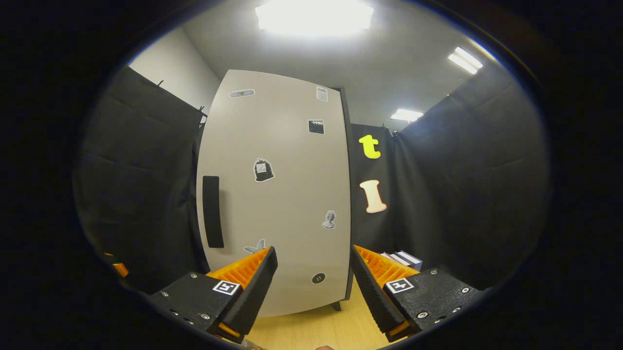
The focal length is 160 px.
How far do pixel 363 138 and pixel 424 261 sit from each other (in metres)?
1.39

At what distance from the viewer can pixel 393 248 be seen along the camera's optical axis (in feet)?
3.54

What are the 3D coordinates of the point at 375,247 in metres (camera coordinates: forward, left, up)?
(1.085, -0.508, -0.634)

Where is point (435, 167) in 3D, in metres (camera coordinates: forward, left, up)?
(0.890, -0.908, 0.089)

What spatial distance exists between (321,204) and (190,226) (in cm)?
124.6

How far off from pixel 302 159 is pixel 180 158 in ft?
4.08

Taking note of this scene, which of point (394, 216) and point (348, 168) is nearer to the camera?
point (348, 168)

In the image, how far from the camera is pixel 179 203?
931 millimetres

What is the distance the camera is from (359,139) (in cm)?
146.9

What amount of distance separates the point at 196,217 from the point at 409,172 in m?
1.91

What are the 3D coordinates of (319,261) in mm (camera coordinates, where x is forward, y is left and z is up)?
(410, -21, -283)

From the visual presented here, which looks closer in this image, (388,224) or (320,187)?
(320,187)

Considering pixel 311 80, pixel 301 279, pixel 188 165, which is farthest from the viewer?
pixel 311 80

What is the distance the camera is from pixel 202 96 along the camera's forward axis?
148.3 cm

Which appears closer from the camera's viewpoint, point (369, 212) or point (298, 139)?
point (298, 139)

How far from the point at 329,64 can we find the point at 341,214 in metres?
2.34

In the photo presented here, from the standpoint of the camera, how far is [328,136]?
46.2 centimetres

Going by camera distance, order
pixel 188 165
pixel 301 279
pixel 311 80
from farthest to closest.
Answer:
pixel 311 80, pixel 188 165, pixel 301 279

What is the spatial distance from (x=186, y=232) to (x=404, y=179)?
196.4 centimetres

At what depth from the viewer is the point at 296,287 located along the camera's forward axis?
0.38 m

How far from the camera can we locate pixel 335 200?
0.44 metres

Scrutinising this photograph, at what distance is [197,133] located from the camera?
122.2cm

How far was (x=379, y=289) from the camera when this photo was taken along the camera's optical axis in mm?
69
